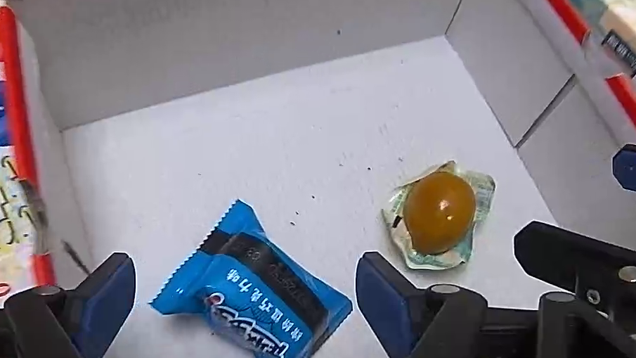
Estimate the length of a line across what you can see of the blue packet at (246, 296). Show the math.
Real size: about 7.1 cm
Opposite edges: (195, 251), (311, 354)
Size in pixels = sqrt((311 - 195)^2 + (354 - 251)^2) = 155 px
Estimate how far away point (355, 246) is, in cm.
27.9
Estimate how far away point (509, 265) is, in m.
0.276
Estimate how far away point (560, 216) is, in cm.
28.6
